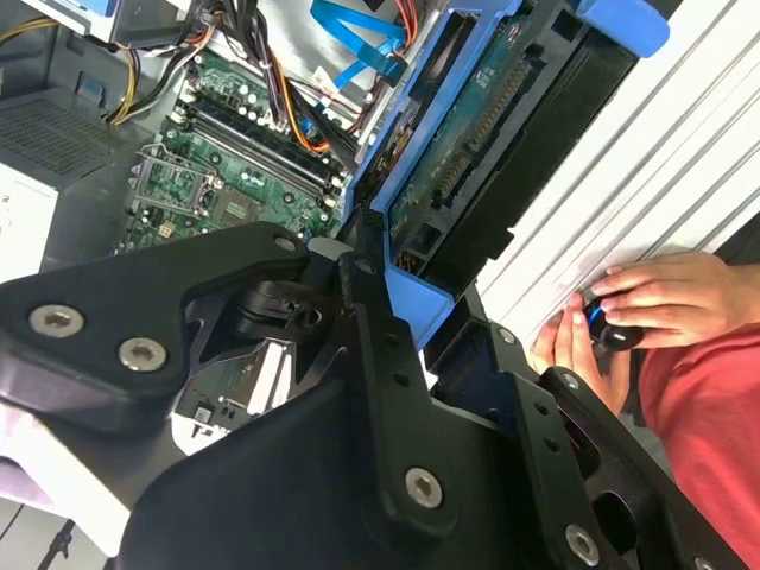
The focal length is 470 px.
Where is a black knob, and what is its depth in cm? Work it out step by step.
Pixel: (613, 337)
Opposite edges: (584, 308), (634, 346)
Size in the image = sqrt((634 - 584)^2 + (346 - 308)^2) = 63 px
Real size: about 6.3 cm
Distance from the camera = focal length * real size / size in the image = 470 * 6.3 / 63 = 47.0 cm
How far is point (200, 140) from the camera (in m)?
0.43
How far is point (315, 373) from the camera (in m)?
0.11
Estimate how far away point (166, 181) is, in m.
0.45
